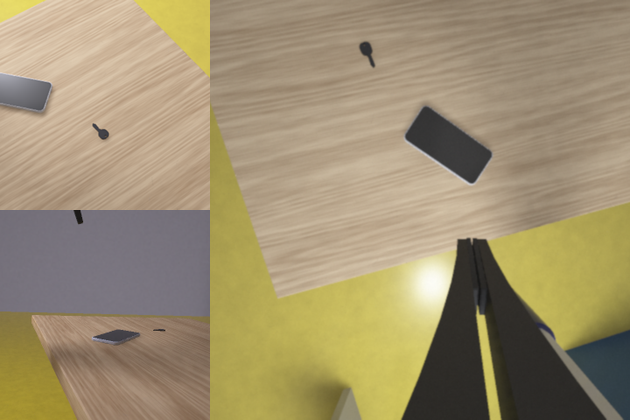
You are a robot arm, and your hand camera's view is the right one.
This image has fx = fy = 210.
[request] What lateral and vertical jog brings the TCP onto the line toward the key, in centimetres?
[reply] 15.2 cm left / 15.8 cm up
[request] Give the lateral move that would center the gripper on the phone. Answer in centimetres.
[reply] 1.5 cm left
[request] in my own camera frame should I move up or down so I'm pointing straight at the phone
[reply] up
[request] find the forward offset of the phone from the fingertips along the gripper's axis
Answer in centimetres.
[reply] 29.5 cm
